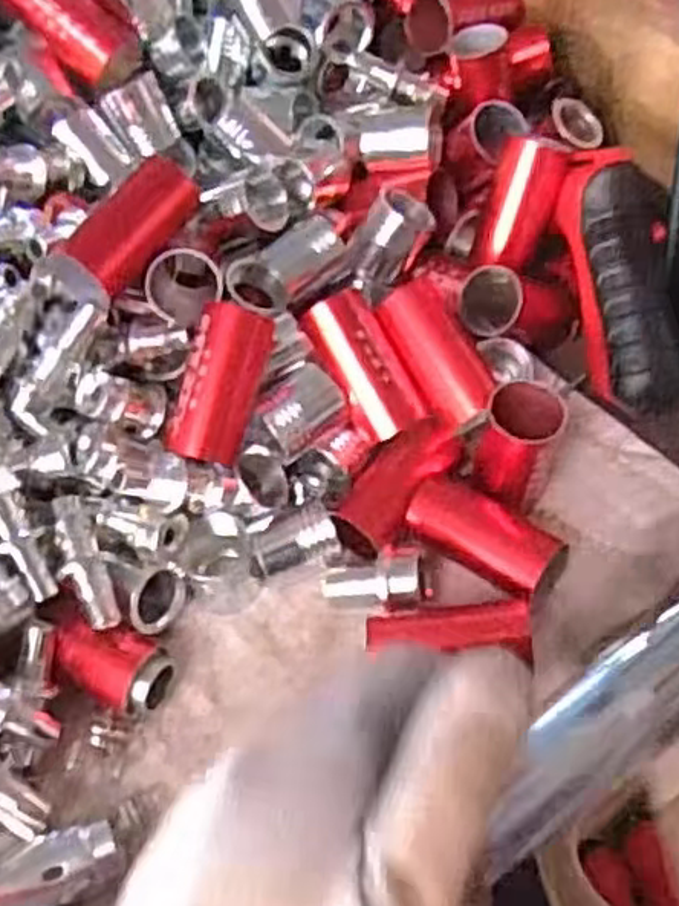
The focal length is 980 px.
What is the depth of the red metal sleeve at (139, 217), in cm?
39.3
